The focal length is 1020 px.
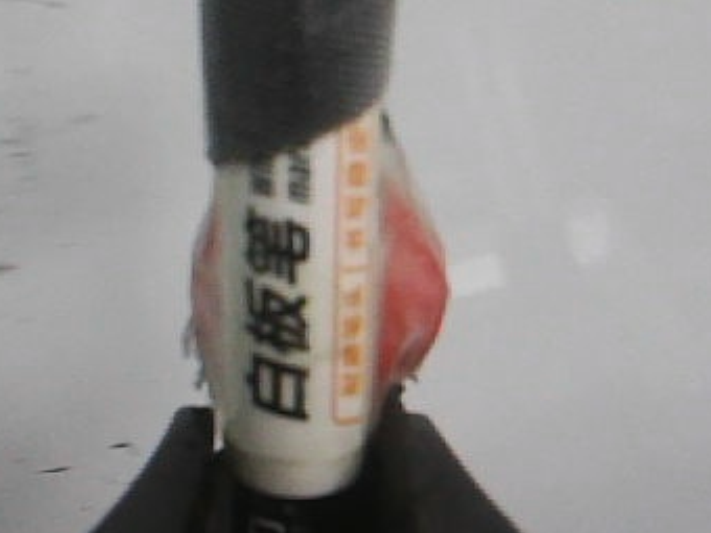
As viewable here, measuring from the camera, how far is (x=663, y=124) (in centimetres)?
26.4

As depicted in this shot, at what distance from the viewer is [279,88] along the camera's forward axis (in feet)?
0.28

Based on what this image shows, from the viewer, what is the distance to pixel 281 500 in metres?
0.10

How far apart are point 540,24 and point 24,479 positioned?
17.1 centimetres

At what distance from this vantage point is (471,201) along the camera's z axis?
25.9 cm

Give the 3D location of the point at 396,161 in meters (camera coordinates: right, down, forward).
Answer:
(0.004, -0.010, 0.099)

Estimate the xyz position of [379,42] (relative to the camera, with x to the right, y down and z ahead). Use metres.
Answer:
(0.002, -0.019, 0.086)

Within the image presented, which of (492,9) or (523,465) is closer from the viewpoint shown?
(492,9)

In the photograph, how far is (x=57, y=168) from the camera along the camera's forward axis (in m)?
0.22

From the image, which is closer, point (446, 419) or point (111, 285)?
point (111, 285)

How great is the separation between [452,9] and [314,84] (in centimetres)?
15.5

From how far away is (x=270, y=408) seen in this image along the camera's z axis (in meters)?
0.10

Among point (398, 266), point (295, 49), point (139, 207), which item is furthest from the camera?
point (139, 207)

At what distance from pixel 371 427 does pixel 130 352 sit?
0.510 feet

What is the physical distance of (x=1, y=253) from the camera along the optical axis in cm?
22.8

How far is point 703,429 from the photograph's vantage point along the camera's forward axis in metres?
0.33

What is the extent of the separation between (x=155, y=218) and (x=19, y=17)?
0.06 m

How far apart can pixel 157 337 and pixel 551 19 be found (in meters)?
0.12

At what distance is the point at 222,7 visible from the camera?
0.274 feet

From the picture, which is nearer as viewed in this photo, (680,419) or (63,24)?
(63,24)

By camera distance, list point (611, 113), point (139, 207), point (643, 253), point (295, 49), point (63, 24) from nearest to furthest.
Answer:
point (295, 49)
point (63, 24)
point (139, 207)
point (611, 113)
point (643, 253)

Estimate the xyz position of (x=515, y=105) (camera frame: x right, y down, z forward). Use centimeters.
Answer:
(3.8, -3.9, 24.9)
